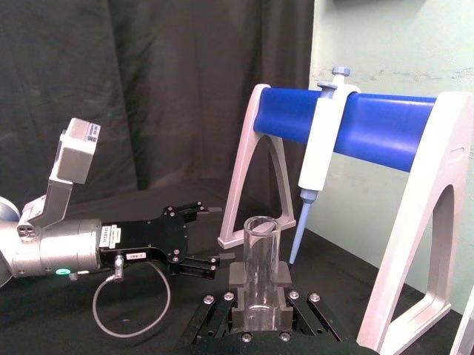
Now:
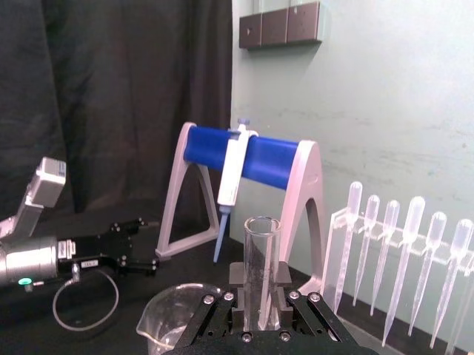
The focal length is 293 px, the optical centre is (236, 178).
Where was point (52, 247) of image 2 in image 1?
[93, 233]
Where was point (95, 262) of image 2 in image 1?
[143, 254]
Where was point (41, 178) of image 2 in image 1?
[63, 145]
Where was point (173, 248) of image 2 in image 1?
[238, 237]
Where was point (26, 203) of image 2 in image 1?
[51, 177]
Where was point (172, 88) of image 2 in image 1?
[242, 51]
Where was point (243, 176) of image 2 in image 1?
[335, 151]
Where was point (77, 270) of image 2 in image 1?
[121, 263]
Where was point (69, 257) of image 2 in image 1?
[112, 246]
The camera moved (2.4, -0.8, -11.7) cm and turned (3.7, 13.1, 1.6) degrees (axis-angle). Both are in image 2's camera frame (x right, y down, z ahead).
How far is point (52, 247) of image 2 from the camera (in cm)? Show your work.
Match in image 1: (93, 233)
Lens distortion: small
Corrected for the turn = (93, 233) rotated by (-3.7, -13.1, -1.6) degrees = (-3, 269)
Parallax in x = -3 - 52 = -55 px
Pixels from centre = -3 - 236 = -239 px
Depth = (focal length × move right - pixels from centre × move ahead) / parallax = (293 × 2.4 - (-239) × (-11.7)) / (-55) = (703.2 - 2796.3) / (-55) = -2093.1 / (-55) = 38.1 cm
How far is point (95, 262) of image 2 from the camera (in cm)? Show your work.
Match in image 1: (143, 254)
Lens distortion: small
Corrected for the turn = (143, 254) rotated by (-3.7, -13.1, -1.6) degrees = (62, 288)
Parallax in x = 62 - 95 = -33 px
Pixels from centre = 62 - 236 = -174 px
Depth = (focal length × move right - pixels from centre × move ahead) / parallax = (293 × 2.4 - (-174) × (-11.7)) / (-33) = (703.2 - 2035.8) / (-33) = -1332.6 / (-33) = 40.4 cm
